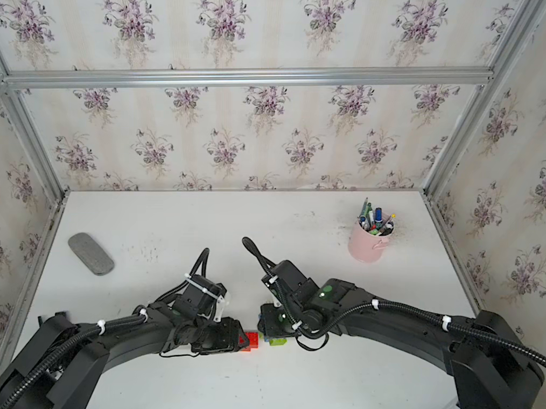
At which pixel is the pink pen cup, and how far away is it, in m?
(369, 235), 0.979 m
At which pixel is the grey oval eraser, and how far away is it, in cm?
(88, 250), 104.0 cm
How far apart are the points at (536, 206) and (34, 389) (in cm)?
102.2
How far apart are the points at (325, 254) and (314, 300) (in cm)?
46.7
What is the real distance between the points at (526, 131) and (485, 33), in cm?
24.6
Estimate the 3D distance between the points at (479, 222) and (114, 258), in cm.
98.6
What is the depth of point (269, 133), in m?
1.121
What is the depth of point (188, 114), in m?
1.071
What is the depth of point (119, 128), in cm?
109.3
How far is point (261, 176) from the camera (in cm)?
122.9
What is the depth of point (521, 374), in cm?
46.6
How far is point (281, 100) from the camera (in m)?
1.044
